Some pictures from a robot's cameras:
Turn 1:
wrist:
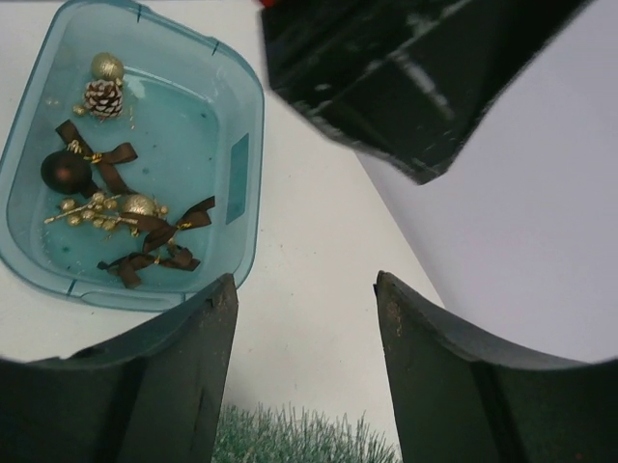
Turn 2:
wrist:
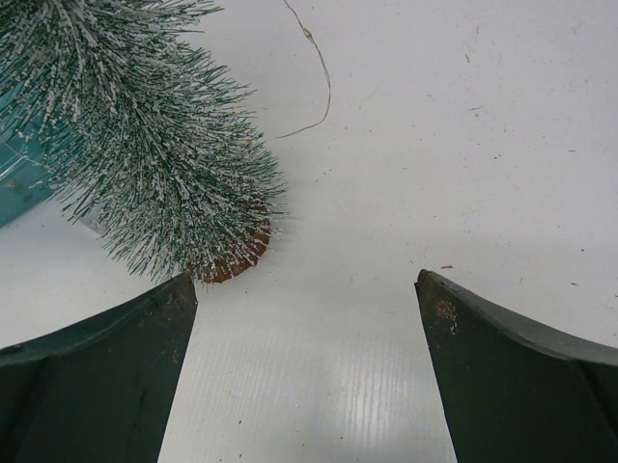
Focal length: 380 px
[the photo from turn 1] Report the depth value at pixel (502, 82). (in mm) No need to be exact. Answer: 99 millimetres.
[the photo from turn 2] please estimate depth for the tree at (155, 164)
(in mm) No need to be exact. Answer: 201 millimetres.
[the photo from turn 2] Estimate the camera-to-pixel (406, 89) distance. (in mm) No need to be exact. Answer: 374 millimetres.
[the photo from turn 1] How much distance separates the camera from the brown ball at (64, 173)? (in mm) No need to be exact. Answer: 395 millimetres.
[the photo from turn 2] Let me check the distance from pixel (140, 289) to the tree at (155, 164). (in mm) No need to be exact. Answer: 169 millimetres.
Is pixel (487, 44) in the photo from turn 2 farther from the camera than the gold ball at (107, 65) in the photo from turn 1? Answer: No.
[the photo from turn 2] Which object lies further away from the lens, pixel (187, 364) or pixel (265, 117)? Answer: Pixel (265, 117).
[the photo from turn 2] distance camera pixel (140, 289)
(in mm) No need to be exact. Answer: 330 millimetres.
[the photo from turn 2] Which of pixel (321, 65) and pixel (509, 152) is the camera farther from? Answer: Pixel (321, 65).
